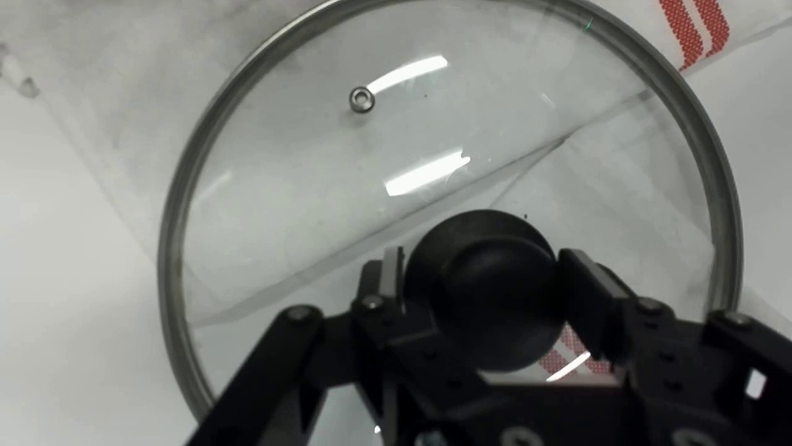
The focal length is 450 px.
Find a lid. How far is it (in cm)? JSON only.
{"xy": [413, 112], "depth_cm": 20.2}
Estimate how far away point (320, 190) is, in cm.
20.1
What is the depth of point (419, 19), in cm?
19.9
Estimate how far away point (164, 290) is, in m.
0.192
